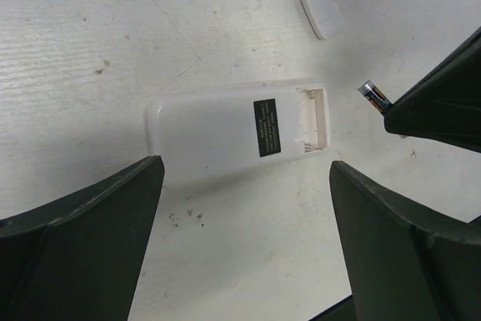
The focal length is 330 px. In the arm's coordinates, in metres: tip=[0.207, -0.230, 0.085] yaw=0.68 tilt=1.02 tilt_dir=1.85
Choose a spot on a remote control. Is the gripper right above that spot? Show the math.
Remote control: at (232, 129)
Spot straight below the gripper: (198, 158)
Offset right in the picture ≈ 0.022 m
Offset up in the picture ≈ 0.017 m
Picture right, in the arm's axes = (cos(yaw), sin(yaw)) = (cos(0.68), sin(0.68)) = (0.778, 0.629)
Picture up, in the arm's axes = (-sin(yaw), cos(yaw)) = (-0.629, 0.778)
Move = offset right × picture right + offset up × picture up = 0.022 × (0.778, 0.629) + 0.017 × (-0.629, 0.778) = (0.006, 0.027) m
Goal = tip + move = (0.207, -0.230) + (0.006, 0.027) = (0.213, -0.203) m
Distance to move = √(0.006² + 0.027²) = 0.028 m
Lined up (within 0.02 m)? 0.028 ≥ 0.02, so no
